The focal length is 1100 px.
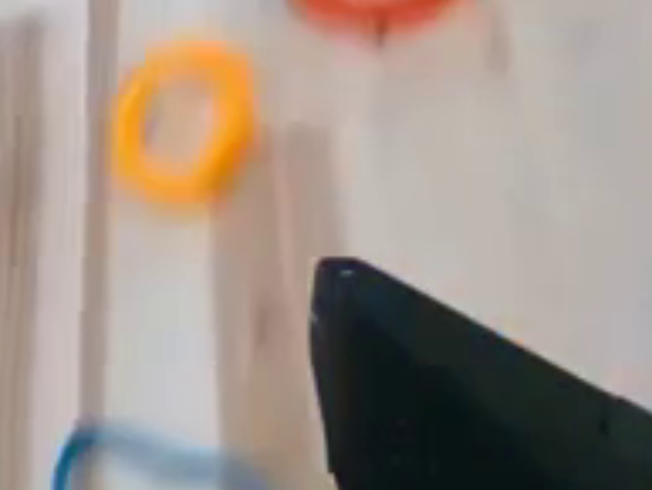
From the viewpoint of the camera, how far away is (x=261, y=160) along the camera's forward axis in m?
0.33

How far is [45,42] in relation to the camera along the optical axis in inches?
15.11

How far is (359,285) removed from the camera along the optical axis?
103mm

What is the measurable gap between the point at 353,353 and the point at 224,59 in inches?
10.23

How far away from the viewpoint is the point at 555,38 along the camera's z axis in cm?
32.0

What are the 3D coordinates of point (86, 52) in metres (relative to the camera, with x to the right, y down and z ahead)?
(-0.082, -0.066, 0.374)

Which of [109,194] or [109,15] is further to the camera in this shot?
[109,15]

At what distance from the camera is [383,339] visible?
92 mm

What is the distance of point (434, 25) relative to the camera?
0.33 m

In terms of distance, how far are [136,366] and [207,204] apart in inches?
2.07

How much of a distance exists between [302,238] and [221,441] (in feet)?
0.20

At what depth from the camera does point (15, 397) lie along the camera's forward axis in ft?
1.08

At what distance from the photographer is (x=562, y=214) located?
11.82 inches

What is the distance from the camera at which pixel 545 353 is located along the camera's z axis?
288 mm

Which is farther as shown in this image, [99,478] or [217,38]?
[217,38]

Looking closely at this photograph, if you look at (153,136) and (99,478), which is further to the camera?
(153,136)

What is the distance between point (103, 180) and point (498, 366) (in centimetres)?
27.7

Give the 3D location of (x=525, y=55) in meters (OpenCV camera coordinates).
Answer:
(0.053, -0.052, 0.320)

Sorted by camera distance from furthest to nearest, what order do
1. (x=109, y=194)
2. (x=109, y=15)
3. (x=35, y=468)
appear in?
(x=109, y=15) > (x=109, y=194) > (x=35, y=468)

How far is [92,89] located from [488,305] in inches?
5.93

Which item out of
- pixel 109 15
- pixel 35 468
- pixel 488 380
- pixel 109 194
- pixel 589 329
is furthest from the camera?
pixel 109 15

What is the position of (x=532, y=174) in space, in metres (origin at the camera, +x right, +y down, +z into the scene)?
(0.051, -0.019, 0.307)

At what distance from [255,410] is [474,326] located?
0.21 metres
